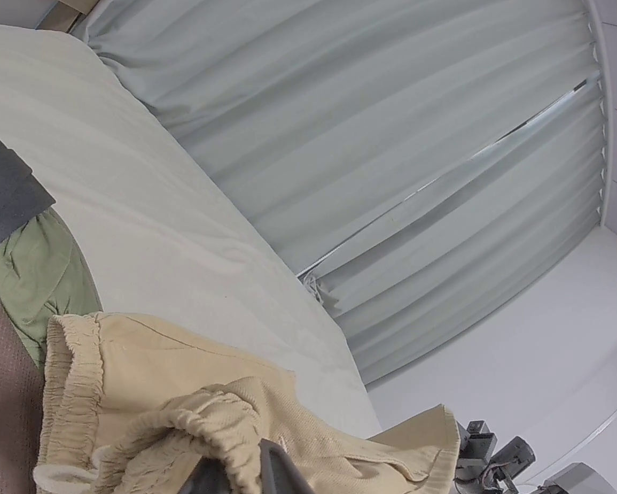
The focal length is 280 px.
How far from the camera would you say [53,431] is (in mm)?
86

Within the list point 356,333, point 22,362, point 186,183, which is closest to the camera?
point 22,362

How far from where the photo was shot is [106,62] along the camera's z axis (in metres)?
0.720

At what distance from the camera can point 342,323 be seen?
1.758 meters

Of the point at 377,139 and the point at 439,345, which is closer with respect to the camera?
the point at 377,139

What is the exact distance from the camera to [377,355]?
191.7 centimetres

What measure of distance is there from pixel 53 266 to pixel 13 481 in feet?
0.495

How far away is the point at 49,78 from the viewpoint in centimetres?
34.4

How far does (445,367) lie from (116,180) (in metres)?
2.360

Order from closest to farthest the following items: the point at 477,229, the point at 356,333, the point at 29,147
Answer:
the point at 29,147 → the point at 477,229 → the point at 356,333

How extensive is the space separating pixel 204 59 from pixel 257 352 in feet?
3.220

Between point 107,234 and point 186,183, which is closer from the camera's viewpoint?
point 107,234

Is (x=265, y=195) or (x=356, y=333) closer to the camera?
(x=265, y=195)

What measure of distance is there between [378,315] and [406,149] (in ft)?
3.314

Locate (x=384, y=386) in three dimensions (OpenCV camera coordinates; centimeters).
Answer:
(65.4, 108.1, 207.2)

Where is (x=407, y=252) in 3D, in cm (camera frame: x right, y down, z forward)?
(54.0, 2.0, 152.3)

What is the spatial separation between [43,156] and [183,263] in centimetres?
26.0

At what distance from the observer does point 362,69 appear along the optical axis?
1036 mm

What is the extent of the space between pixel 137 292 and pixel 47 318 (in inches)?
5.77

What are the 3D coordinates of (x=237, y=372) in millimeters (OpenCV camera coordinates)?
(-94, 174, 349)

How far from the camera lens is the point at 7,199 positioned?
0.129 m

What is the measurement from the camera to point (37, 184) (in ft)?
0.592

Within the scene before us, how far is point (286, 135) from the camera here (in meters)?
1.095
